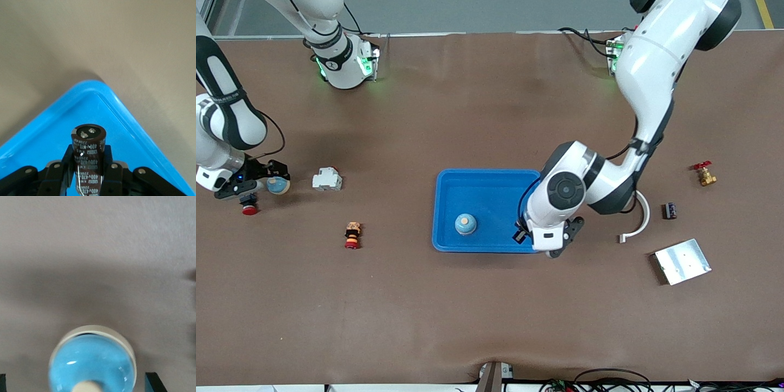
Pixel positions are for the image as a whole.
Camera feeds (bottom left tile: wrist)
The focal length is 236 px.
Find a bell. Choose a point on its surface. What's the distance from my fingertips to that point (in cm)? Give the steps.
Where the fingertips would meet: pixel (75, 377), depth ≈ 16.4 cm
Bell: pixel (93, 379), depth ≈ 14.3 cm
Forward = object depth - fingertip depth = 14.3 - 16.4 = -2.1 cm
Right of the fingertips ≈ 1.2 cm
Down from the fingertips ≈ -0.7 cm
Straight-line distance = √(forward² + right² + down²) = √((-2.1)² + 1.2² + (-0.7)²) = 2.5 cm
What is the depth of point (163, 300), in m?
0.168
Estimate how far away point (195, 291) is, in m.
0.164
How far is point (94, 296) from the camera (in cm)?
17.4
